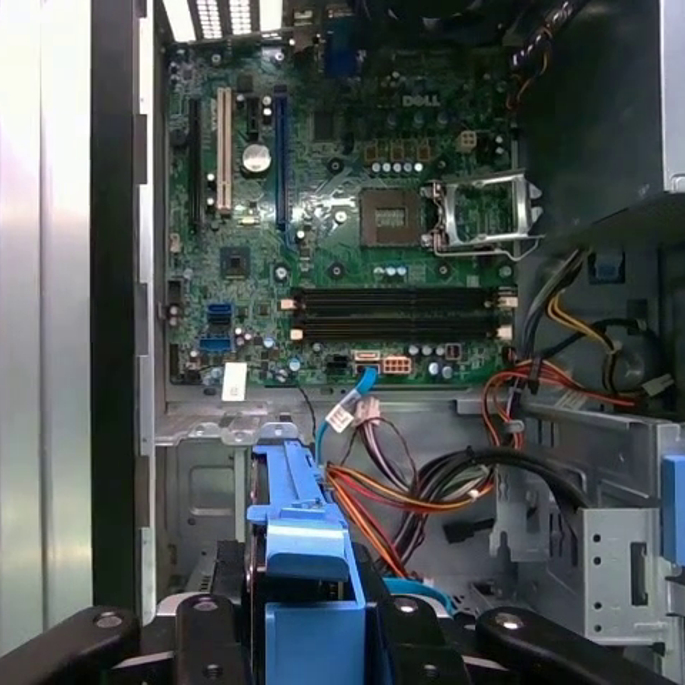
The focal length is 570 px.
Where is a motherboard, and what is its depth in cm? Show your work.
Position in the image: (341, 184)
Endpoints: (340, 383), (344, 55)
Span in pixels = sqrt((344 - 340)^2 + (383 - 55)^2) = 328 px
Real span: about 22.7 cm
Distance = focal length * real span / span in pixels = 570 * 22.7 / 328 = 39.4 cm
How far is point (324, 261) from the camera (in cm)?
40.0
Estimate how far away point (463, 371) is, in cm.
39.6
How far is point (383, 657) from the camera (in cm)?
9.8
